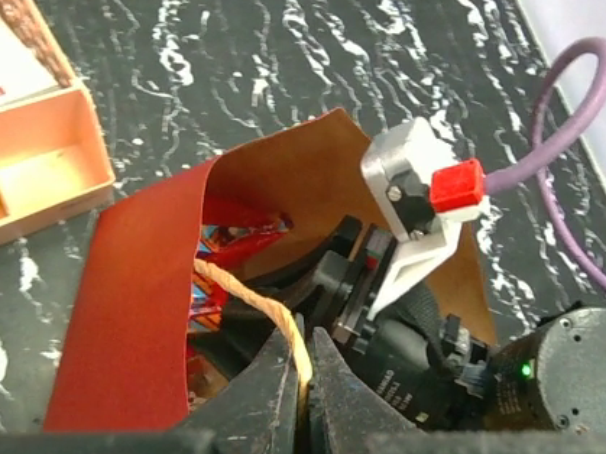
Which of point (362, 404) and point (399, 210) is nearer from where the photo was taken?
point (362, 404)

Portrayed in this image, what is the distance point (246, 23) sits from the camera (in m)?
0.630

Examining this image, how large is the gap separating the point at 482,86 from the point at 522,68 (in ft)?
0.300

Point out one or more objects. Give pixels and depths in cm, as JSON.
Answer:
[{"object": "peach slotted rack", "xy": [19, 187], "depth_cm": 47.0}]

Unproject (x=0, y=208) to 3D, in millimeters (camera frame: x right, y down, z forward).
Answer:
(-227, -13, 427)

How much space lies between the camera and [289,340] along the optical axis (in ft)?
0.416

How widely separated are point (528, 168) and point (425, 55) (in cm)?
55.3

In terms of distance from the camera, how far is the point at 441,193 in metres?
0.211

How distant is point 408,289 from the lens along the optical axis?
0.844 feet

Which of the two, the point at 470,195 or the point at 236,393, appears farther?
the point at 470,195

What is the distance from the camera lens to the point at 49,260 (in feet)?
1.521

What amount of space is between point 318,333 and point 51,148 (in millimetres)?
422

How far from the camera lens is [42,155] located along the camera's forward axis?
48.7 centimetres

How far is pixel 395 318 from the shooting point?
0.260 meters

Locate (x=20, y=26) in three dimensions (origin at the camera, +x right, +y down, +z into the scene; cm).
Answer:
(-23.0, -16.3, 47.3)

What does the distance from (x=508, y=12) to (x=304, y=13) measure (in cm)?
33.5

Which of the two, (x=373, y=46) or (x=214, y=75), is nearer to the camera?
(x=214, y=75)

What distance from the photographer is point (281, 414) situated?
8.5 centimetres
